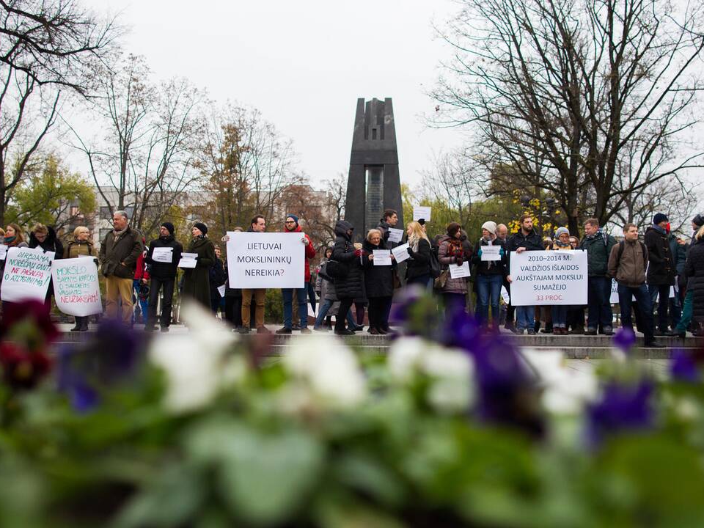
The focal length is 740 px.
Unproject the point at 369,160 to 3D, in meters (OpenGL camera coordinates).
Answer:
(0.55, 3.17, -22.67)

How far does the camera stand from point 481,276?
14.0m

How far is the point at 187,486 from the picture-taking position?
107 cm

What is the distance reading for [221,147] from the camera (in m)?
39.7

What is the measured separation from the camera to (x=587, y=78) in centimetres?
2513

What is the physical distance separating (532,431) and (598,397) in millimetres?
264

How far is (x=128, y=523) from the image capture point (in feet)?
3.35

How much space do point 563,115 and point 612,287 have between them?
34.1 feet

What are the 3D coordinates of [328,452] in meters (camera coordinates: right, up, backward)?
(-0.04, -0.29, -1.15)

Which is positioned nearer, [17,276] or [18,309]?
[18,309]

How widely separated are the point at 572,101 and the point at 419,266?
1422cm

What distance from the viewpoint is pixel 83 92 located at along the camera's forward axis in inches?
710

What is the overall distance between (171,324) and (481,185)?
14.4 m

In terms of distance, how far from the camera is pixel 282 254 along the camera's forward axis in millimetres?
13689

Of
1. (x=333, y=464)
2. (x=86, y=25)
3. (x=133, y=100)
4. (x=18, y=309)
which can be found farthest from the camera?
(x=133, y=100)

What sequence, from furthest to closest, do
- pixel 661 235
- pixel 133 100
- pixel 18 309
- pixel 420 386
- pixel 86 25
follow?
pixel 133 100 > pixel 86 25 > pixel 661 235 > pixel 18 309 > pixel 420 386

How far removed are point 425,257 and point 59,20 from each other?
34.9 feet

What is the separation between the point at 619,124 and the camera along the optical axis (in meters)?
24.9

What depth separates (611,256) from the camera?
502 inches

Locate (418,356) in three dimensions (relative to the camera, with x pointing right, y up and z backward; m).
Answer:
(0.14, -0.19, -1.56)

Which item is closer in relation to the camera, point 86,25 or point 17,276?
point 17,276

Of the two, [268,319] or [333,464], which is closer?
[333,464]

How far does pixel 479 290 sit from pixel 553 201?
12.1 metres
